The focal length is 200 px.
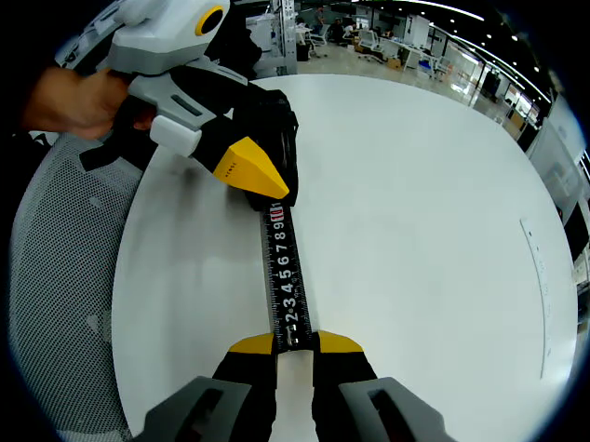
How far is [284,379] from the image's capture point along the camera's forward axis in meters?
0.103

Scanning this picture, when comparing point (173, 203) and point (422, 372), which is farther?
point (173, 203)

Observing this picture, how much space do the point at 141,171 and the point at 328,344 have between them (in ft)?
1.075

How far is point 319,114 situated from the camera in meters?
0.246

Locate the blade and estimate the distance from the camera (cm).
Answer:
[284,277], 11.9 cm

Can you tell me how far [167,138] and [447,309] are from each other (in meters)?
0.246

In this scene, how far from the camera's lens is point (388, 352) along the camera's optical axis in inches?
4.22

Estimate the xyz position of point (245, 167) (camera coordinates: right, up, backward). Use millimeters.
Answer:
(-31, 34, -119)

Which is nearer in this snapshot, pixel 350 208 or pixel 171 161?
pixel 350 208

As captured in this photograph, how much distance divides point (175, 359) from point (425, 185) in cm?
28.9

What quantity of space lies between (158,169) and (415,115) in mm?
405

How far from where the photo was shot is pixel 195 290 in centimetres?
13.6

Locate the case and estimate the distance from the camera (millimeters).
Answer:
(276, 129), 132 millimeters

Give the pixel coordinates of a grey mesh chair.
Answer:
(61, 277)

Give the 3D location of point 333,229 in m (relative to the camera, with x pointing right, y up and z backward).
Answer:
(0.031, -0.007, -0.157)

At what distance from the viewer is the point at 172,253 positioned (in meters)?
0.152

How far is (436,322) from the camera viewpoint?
113 mm

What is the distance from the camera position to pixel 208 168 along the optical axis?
0.119m

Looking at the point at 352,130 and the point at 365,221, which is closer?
the point at 365,221

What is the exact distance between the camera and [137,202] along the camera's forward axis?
7.37 inches
